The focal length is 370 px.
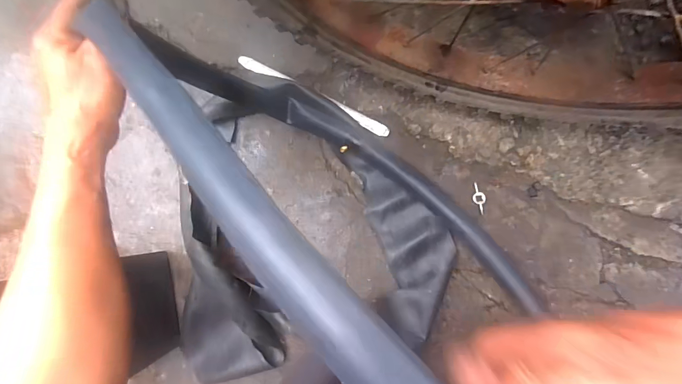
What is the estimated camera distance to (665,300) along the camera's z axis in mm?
524

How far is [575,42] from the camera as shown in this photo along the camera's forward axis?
1.777ft

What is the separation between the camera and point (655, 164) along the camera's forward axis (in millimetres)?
524

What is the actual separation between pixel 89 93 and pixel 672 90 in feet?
1.77

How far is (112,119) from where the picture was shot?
0.30 metres

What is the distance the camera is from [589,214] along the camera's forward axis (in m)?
0.55

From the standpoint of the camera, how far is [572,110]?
45.9 cm

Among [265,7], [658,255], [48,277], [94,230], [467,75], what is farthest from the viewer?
[658,255]

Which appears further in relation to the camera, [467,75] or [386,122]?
[386,122]

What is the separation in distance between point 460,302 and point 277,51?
0.49 meters

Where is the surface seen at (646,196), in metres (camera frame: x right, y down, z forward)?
(0.433, 0.007, 0.531)

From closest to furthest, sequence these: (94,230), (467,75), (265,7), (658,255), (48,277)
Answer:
(48,277) → (94,230) → (265,7) → (467,75) → (658,255)

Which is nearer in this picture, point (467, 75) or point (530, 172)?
point (467, 75)

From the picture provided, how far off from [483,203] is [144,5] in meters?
0.66

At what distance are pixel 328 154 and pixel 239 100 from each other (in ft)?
0.52

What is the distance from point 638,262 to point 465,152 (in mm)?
288

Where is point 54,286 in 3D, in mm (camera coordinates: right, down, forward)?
(-192, 63, 251)

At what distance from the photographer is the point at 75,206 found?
10.88 inches

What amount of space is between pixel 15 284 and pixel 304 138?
0.42m

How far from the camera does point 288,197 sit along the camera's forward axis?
590mm

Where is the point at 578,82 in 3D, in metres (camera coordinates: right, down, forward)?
(0.280, -0.128, 0.440)

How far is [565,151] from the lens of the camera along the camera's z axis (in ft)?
1.81

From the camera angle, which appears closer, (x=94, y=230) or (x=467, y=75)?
(x=94, y=230)
